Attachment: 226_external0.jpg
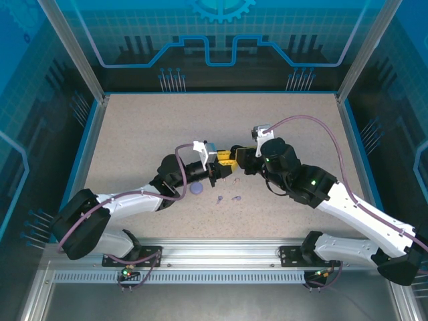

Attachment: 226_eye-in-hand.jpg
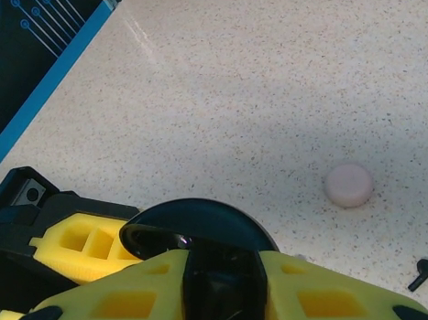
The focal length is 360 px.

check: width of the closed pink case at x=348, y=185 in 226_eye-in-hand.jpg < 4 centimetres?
No
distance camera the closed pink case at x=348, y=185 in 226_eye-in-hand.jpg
38.4 centimetres
